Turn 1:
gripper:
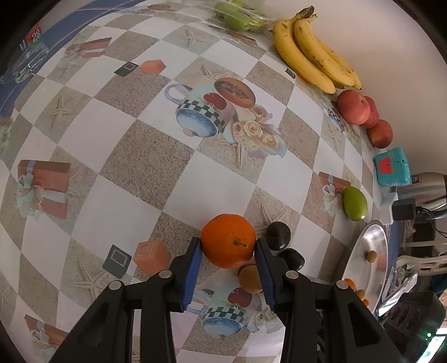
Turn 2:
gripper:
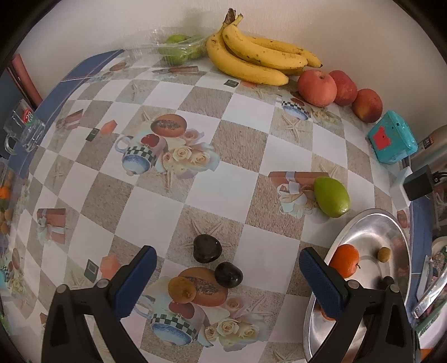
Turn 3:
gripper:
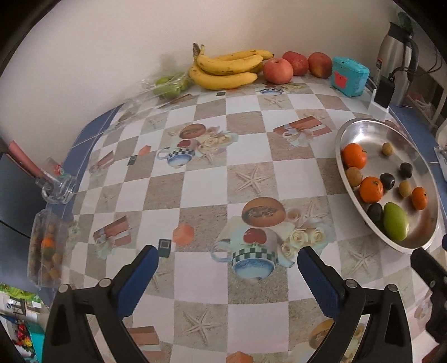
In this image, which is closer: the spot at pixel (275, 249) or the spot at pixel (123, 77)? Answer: Pretty sure it's the spot at pixel (275, 249).
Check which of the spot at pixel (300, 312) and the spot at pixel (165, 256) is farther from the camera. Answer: The spot at pixel (165, 256) is the farther one.
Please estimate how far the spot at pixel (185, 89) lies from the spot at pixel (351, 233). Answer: Around 478 millimeters, point to point.
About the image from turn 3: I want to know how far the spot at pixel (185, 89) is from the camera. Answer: Maybe 388 millimeters.
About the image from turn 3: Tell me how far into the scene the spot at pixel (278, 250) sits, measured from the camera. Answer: It's roughly 179 millimeters from the lens.
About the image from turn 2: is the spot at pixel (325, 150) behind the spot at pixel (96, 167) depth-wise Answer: yes
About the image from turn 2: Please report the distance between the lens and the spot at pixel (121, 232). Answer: I'd estimate 160 millimeters.
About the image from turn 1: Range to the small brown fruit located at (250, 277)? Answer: 131 millimeters.
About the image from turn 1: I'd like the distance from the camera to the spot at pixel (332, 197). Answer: Estimated at 205 millimeters.
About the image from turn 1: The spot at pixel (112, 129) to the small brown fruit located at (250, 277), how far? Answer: That's roughly 178 millimeters.
